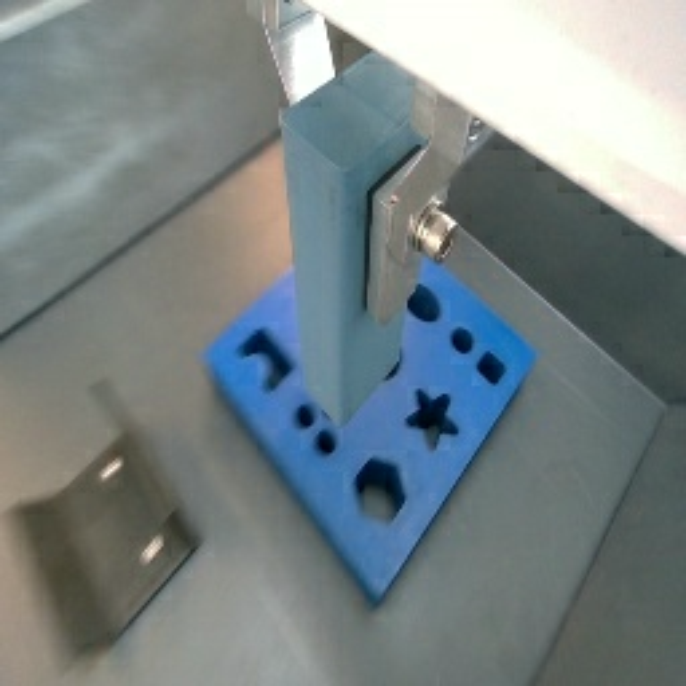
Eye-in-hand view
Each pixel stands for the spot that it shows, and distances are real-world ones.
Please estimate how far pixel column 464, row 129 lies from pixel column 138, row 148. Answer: 53.3 centimeters
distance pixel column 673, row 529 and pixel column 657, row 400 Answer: 13.1 centimeters
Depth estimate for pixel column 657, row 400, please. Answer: 43.4 centimeters
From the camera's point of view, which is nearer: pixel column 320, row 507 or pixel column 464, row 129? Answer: pixel column 464, row 129
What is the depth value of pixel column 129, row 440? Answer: 35.6 centimeters
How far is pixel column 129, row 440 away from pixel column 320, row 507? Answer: 16.9 centimeters
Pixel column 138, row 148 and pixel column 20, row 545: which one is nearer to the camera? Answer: pixel column 20, row 545
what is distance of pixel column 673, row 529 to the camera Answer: 34.1 centimeters
